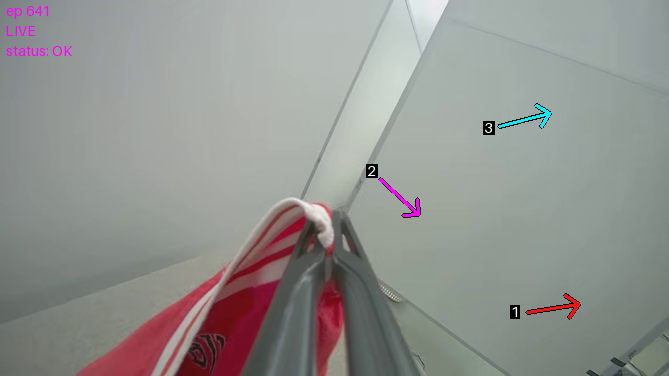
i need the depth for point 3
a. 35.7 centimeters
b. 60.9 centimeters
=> b.
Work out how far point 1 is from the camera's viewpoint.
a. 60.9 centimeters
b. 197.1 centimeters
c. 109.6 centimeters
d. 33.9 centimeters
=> a.
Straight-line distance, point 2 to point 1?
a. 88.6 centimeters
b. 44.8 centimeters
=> b.
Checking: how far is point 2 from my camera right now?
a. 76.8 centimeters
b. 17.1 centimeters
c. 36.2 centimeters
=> a.
